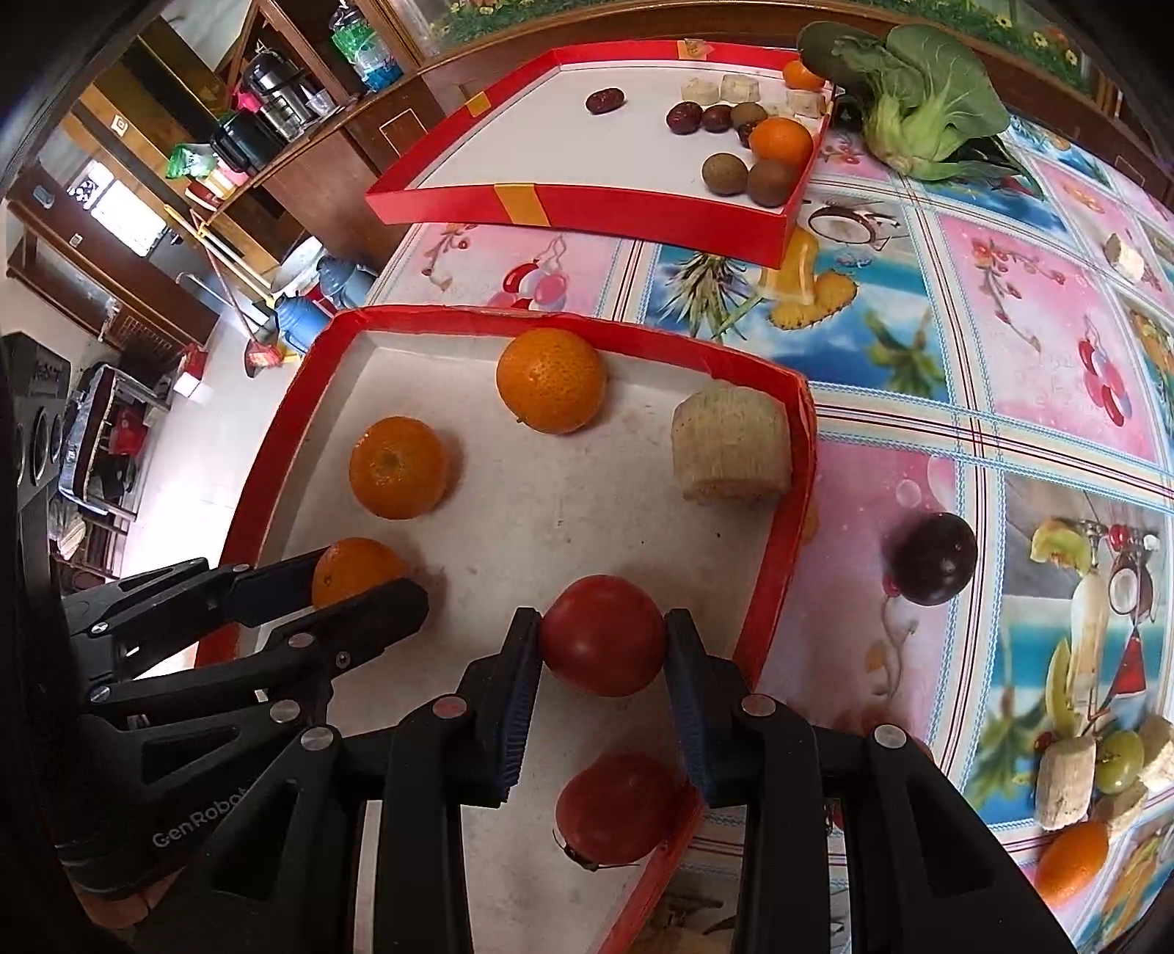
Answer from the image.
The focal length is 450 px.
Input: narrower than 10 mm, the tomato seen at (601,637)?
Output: No
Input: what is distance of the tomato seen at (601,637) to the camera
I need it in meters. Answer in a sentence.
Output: The tomato seen at (601,637) is at a depth of 0.104 m.
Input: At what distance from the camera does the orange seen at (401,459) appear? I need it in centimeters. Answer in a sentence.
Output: Seen from the camera, the orange seen at (401,459) lies at a depth of 13.6 cm.
